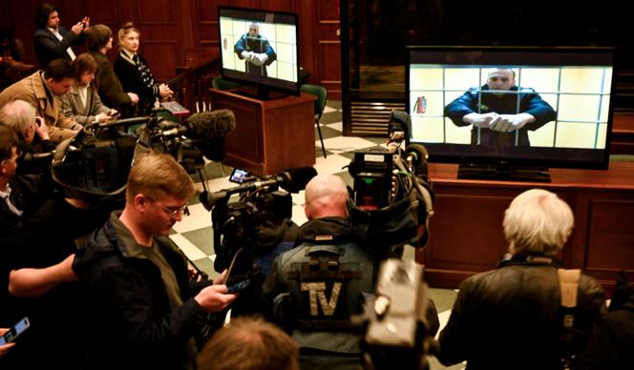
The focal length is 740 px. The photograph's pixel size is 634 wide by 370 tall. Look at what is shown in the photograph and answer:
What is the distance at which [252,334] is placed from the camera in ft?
4.81

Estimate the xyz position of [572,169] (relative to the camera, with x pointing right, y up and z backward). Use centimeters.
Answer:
(162, 10, -470)

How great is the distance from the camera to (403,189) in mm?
2729

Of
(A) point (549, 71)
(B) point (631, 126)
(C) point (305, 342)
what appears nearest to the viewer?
(C) point (305, 342)

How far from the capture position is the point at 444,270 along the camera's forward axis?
15.7 ft

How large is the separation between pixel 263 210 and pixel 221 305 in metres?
0.53

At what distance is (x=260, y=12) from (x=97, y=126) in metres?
3.65

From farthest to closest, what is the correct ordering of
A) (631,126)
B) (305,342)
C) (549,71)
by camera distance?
(631,126) > (549,71) > (305,342)

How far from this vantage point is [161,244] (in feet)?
8.38

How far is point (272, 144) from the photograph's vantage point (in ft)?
22.6

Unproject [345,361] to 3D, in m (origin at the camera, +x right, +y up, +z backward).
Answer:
(0.09, -0.59, -2.47)

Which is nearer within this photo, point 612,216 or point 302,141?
point 612,216

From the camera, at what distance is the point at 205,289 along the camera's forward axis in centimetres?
233

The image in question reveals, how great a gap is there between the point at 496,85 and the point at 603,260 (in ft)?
4.16

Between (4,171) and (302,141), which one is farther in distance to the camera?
(302,141)

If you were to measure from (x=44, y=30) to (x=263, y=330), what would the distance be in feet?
22.2

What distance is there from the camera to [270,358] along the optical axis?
143 cm

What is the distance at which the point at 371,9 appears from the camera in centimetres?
879

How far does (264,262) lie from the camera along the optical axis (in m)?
2.88

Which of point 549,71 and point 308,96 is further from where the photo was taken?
point 308,96

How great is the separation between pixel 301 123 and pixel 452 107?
2598mm

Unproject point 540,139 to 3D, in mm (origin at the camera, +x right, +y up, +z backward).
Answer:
(1389, 281, -4590)

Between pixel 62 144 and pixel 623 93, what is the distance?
6.75 meters
